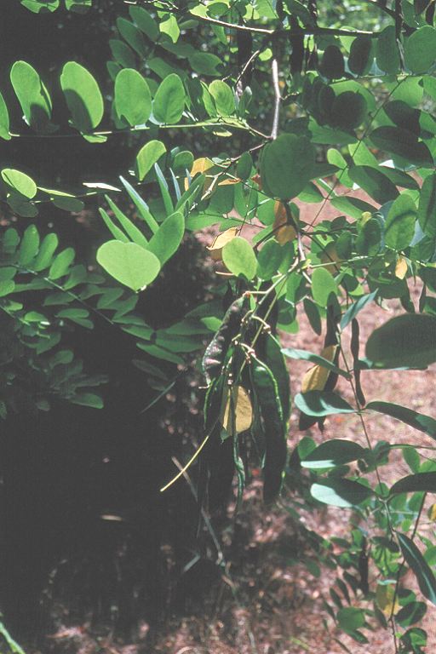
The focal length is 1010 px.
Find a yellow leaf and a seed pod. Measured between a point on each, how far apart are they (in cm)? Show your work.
Yellow leaf: at (238, 410), depth ≈ 54.8 cm
Seed pod: at (271, 428), depth ≈ 54.3 cm
Gap across the image ≈ 2.0 cm
Depth gap = 54.8 − 54.3 = 0.5 cm
Total distance = √(gap across the image² + depth gap²) = √(2.0² + 0.5²) = 2.1 cm
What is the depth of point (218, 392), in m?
0.562
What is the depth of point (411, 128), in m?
0.695
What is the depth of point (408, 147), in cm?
69.1
